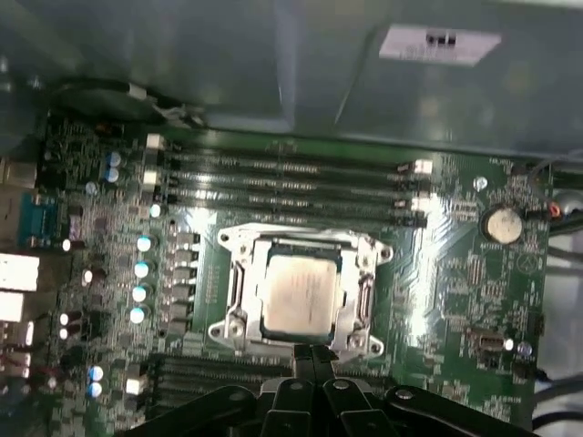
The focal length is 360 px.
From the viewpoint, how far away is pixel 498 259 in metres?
0.210

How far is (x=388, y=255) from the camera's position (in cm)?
21.1

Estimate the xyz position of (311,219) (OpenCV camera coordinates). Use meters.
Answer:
(0.013, -0.002, 0.210)

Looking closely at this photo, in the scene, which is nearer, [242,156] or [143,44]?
[143,44]

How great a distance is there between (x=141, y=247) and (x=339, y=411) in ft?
0.488

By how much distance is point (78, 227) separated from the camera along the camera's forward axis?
21.2 centimetres

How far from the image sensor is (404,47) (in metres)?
0.105

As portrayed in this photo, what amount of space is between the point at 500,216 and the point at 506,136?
0.164 ft

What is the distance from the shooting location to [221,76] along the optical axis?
14.6cm

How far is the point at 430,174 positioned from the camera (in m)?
0.195

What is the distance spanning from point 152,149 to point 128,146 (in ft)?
0.090

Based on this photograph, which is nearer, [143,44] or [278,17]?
[278,17]

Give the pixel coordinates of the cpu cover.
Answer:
[240, 273]

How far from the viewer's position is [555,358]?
0.731 feet

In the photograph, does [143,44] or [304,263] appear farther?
[304,263]

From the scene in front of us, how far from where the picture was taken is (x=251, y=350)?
20.9 centimetres

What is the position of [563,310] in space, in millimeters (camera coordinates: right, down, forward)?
(171, 55, 223)

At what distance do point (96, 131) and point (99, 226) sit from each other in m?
0.056
